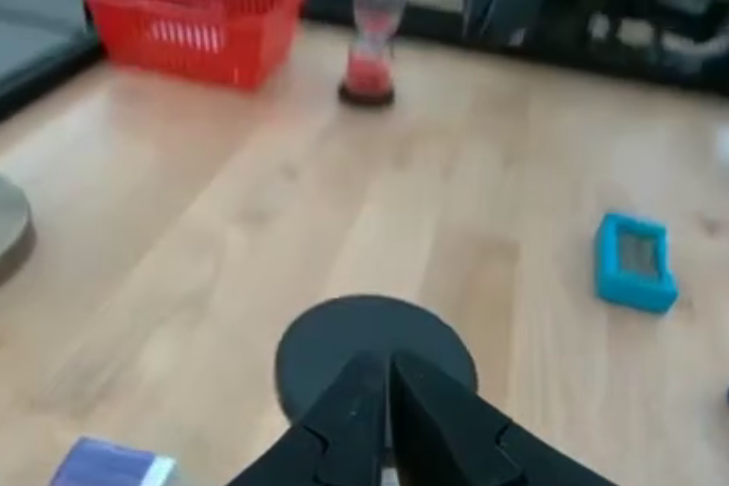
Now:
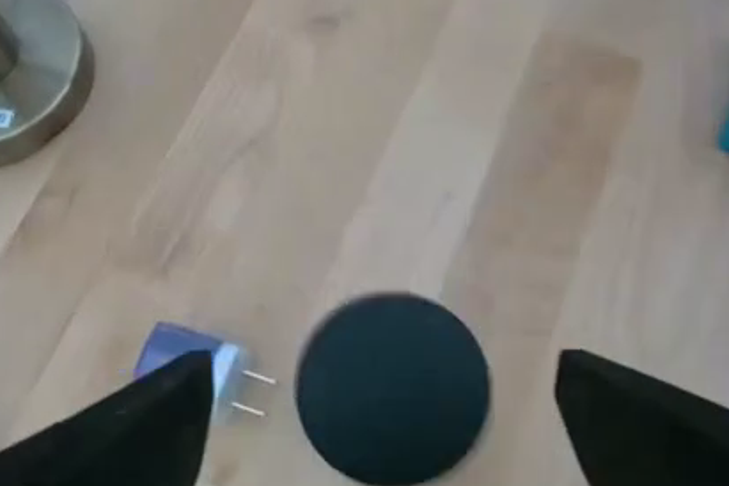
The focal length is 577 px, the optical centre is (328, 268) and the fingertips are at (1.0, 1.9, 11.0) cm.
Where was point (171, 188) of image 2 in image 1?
[101, 337]
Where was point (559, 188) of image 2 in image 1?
[476, 331]
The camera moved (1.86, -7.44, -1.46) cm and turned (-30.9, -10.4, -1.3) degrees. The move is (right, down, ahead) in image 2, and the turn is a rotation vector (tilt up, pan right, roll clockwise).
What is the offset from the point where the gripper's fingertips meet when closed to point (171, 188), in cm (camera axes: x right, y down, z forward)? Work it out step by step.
Match in image 1: (101, 337)
Lens distortion: small
Corrected for the turn = (101, 337) rotated by (30.9, 10.4, 1.3) degrees = (205, 10)
Disparity in y = 10 − 188 = -178 px
Pixels from centre = 10 − 268 = -258 px
Depth = (focal length × move down − pixels from centre × move ahead) / disparity = (577 × (-7.44) − (-258) × (-1.46)) / (-178) = (-4292.88 − 376.68) / (-178) = -4669.56 / (-178) = 26.2 cm
Right of the camera = (x − centre x) × depth / focal length = (171 − 328) × 26.2 / 577 = -7.1 cm
Down from the camera = (y − centre y) × depth / focal length = (188 − 268) × 26.2 / 577 = -3.6 cm
From the fingertips = (right, down, depth) − fingertips = (-7.1, -3.6, 26.2) − (1.0, 1.9, 11.0) = (-8.1, -5.5, 15.2) cm
Between the fingers? no
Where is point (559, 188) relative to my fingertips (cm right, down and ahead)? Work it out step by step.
Match in image 1: (476, 331)
Lens distortion: small
Corrected for the turn = (476, 331) rotated by (30.9, 10.4, 1.3) degrees = (620, 0)
Disparity in y = 0 − 188 = -188 px
Pixels from centre = 0 − 268 = -268 px
Depth = (focal length × move down − pixels from centre × move ahead) / disparity = (577 × (-7.44) − (-268) × (-1.46)) / (-188) = (-4292.88 − 391.28) / (-188) = -4684.16 / (-188) = 24.9 cm
Right of the camera = (x − centre x) × depth / focal length = (559 − 328) × 24.9 / 577 = 10.0 cm
Down from the camera = (y − centre y) × depth / focal length = (188 − 268) × 24.9 / 577 = -3.5 cm
From the fingertips = (right, down, depth) − fingertips = (10.0, -3.5, 24.9) − (1.0, 1.9, 11.0) = (9.0, -5.4, 13.9) cm
Between the fingers? no
